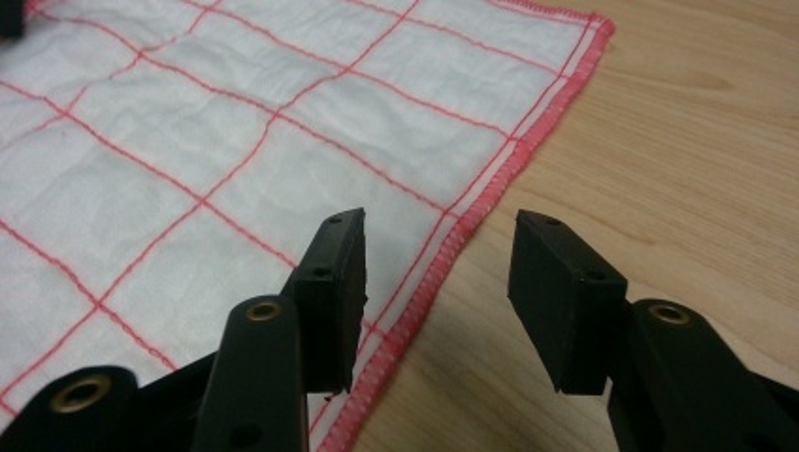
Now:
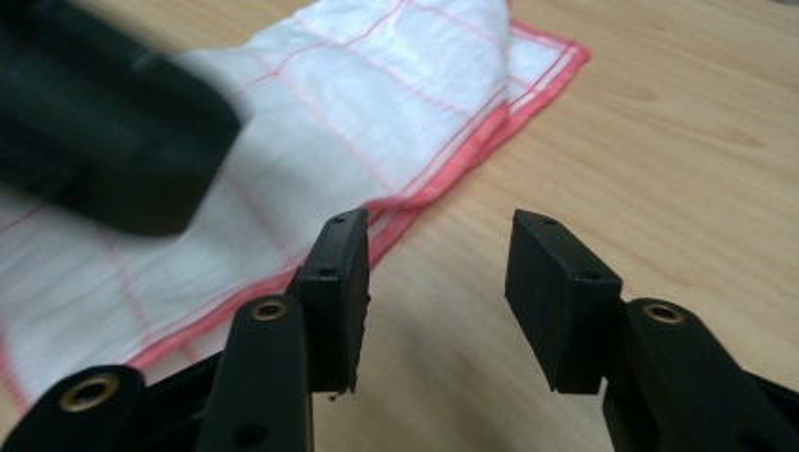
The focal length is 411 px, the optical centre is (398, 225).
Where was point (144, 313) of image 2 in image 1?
[81, 325]
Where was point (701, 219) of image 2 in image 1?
[665, 172]
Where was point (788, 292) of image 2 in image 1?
[759, 240]
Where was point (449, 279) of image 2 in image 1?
[395, 261]
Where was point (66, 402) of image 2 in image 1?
on the gripper
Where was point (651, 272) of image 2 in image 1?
[611, 233]
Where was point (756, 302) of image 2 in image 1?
[724, 254]
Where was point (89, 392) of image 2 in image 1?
on the gripper
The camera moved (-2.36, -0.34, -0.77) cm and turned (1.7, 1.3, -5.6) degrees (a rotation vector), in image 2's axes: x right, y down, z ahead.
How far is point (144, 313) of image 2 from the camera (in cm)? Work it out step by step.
Same point in image 1: (81, 325)
Lens distortion: small
Without the rotation = (81, 325) rotated by (-1.7, -1.3, 5.6) degrees = (55, 307)
Shift in x = 55 − 144 = -89 px
Pixels from centre = 55 − 398 = -343 px
Depth = (focal length × move right − pixels from centre × move ahead) ÷ shift = (411 × (-2.36) − (-343) × (-0.77)) ÷ (-89) = (-969.96 − 264.11) ÷ (-89) = -1234.07 ÷ (-89) = 13.9 cm
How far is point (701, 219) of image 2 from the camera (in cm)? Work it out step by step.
Same point in image 1: (665, 172)
Lens distortion: small
Without the rotation = (665, 172) rotated by (-1.7, -1.3, 5.6) degrees = (655, 210)
Shift in x = 655 − 701 = -46 px
Pixels from centre = 655 − 398 = 257 px
Depth = (focal length × move right − pixels from centre × move ahead) ÷ shift = (411 × (-2.36) − 257 × (-0.77)) ÷ (-46) = (-969.96 − (-197.89)) ÷ (-46) = -772.07 ÷ (-46) = 16.8 cm
